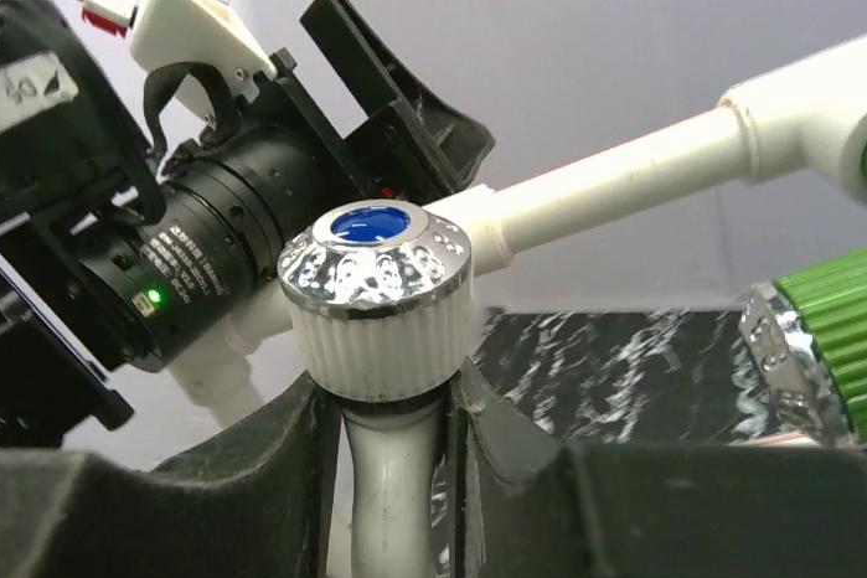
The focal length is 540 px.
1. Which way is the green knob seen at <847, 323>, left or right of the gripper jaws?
right
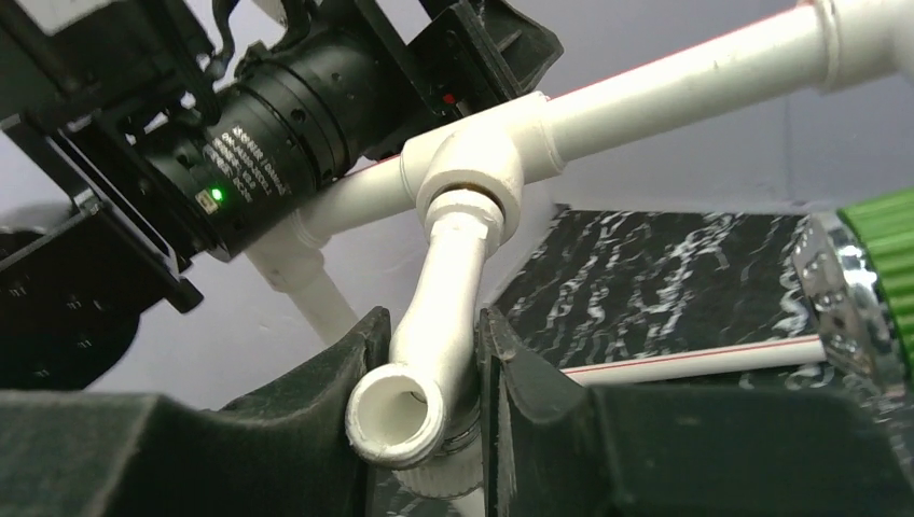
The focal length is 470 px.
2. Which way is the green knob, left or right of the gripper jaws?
right
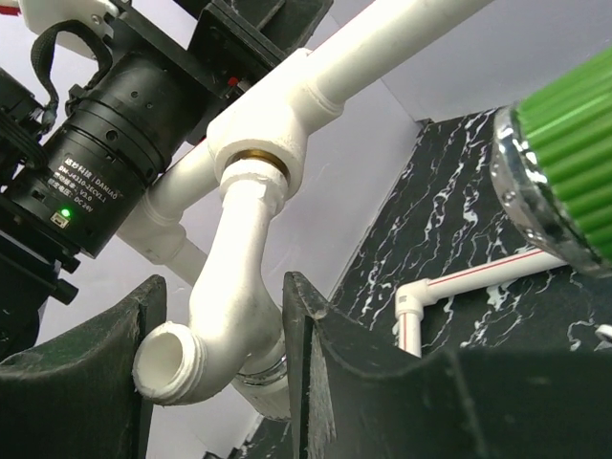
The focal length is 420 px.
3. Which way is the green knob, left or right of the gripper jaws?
right
